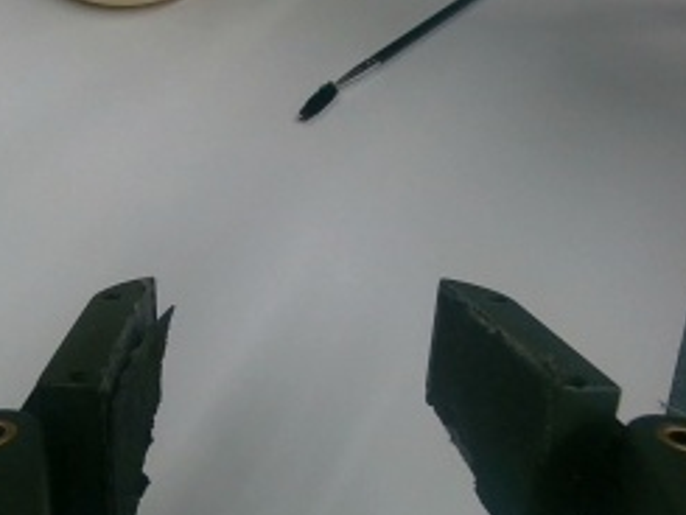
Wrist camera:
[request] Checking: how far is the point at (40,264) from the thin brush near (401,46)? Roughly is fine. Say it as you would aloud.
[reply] twenty-one centimetres
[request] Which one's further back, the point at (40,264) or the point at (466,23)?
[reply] the point at (466,23)
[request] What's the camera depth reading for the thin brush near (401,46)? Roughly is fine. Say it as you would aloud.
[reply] thirty-two centimetres
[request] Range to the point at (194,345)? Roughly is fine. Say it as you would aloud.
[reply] twenty-one centimetres
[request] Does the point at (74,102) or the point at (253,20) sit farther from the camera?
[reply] the point at (253,20)
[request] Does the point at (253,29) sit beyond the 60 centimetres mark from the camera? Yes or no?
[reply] no
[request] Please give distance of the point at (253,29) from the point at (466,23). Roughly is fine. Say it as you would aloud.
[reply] eleven centimetres
